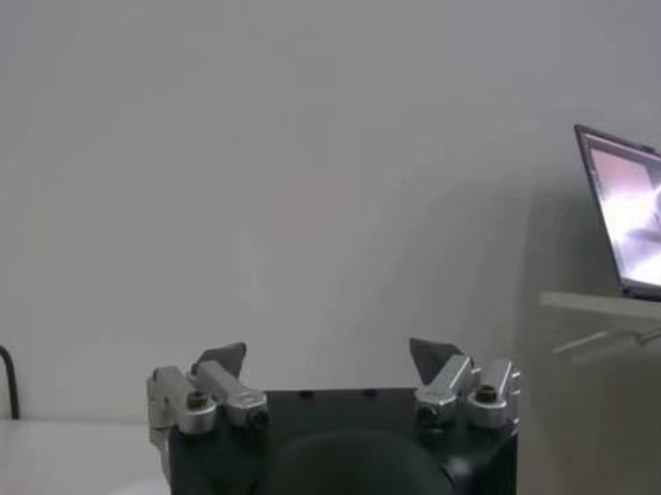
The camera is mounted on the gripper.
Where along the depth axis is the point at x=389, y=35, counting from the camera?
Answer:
Around 607 mm.
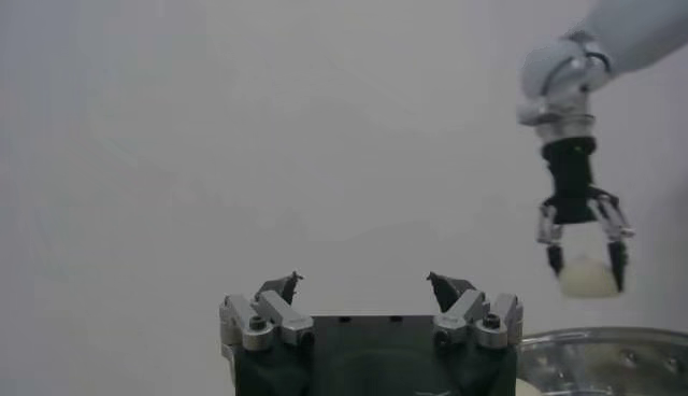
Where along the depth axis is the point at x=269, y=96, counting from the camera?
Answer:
Around 696 mm.
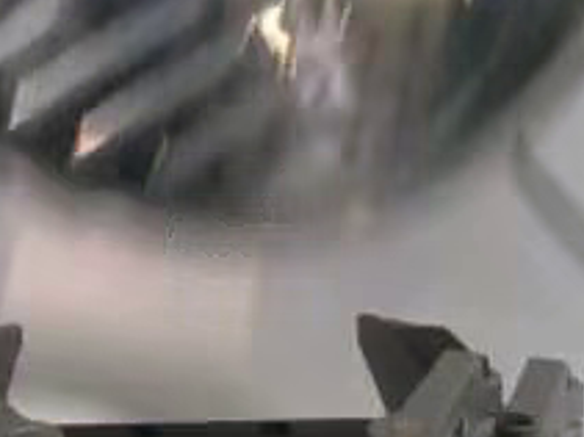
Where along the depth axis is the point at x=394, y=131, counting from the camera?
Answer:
Around 346 mm.
